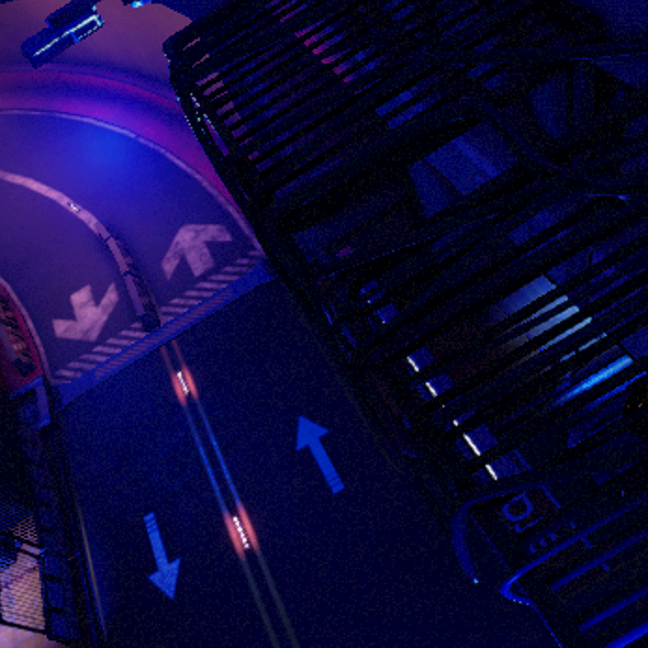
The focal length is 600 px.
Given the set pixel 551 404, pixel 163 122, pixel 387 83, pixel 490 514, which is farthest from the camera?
pixel 163 122

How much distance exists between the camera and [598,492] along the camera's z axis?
2135mm

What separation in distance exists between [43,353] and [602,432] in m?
25.1

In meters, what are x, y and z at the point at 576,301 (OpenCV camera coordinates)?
(1.08, -0.08, 2.58)

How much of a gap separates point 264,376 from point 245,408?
4.09 ft

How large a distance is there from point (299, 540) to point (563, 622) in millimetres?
14875

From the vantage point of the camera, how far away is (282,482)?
17070 millimetres

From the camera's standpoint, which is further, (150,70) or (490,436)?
(150,70)

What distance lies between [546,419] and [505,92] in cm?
209

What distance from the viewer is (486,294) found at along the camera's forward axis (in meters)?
2.77

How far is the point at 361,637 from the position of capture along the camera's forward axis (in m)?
13.8

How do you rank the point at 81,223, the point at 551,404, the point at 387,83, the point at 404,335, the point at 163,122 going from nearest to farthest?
the point at 404,335, the point at 387,83, the point at 551,404, the point at 81,223, the point at 163,122

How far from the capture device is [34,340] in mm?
24838

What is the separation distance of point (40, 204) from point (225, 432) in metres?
18.7

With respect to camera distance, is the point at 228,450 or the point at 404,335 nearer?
the point at 404,335

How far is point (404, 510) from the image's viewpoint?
50.4ft

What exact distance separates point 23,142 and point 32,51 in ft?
112

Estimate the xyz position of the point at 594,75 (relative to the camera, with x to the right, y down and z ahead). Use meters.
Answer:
(1.95, -1.74, 4.55)

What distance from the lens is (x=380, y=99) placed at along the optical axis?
4020 mm

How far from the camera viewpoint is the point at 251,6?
5.04 meters

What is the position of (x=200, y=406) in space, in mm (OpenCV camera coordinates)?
(-4113, 2879, 19822)

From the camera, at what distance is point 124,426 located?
20412 millimetres

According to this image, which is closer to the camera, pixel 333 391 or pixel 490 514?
pixel 490 514
